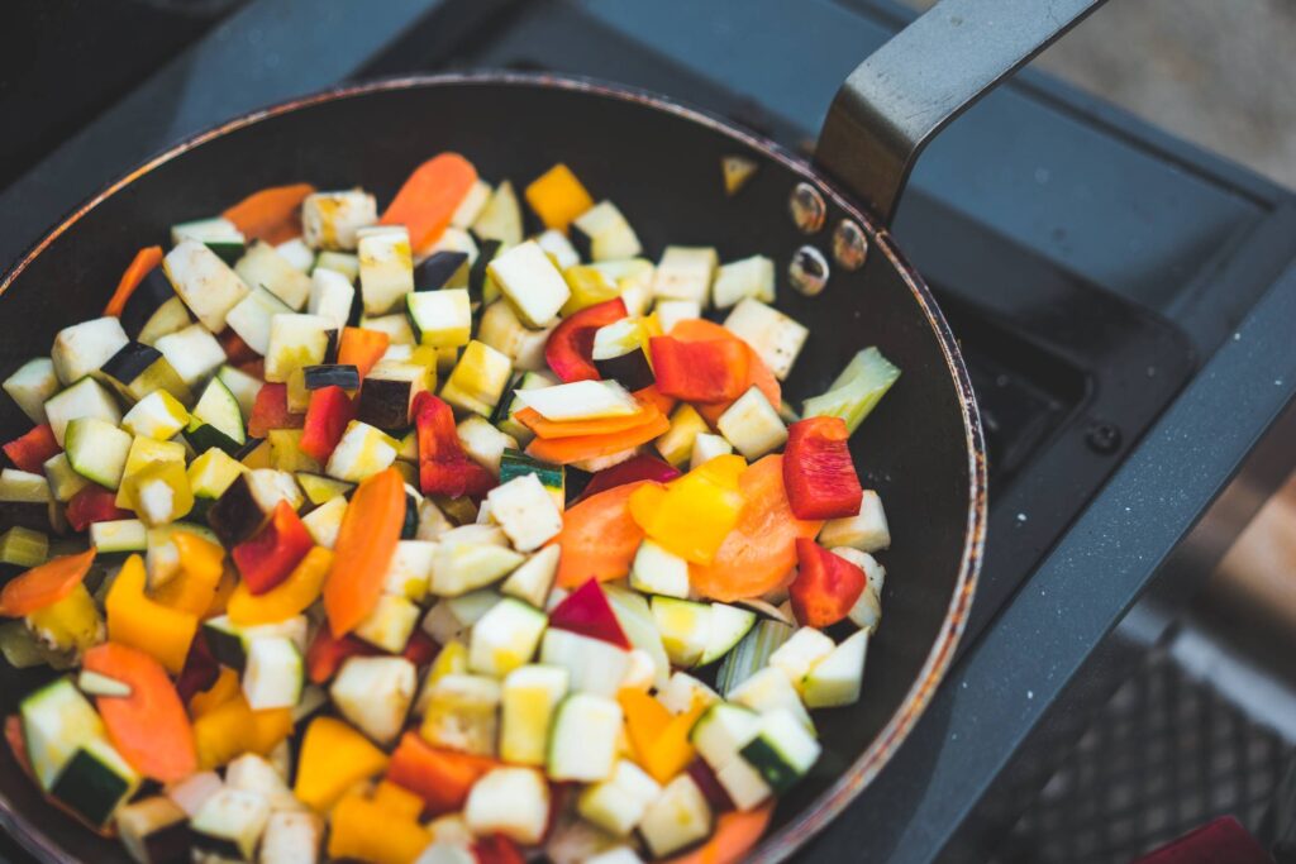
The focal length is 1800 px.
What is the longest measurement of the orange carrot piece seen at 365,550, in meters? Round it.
0.05m

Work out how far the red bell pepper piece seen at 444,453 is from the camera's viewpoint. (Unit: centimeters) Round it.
51cm

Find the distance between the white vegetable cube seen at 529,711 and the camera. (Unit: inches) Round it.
18in

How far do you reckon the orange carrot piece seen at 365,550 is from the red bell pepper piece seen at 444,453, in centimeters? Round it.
5cm

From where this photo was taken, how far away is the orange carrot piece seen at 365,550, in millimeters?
472mm

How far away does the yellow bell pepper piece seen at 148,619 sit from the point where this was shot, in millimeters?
468mm

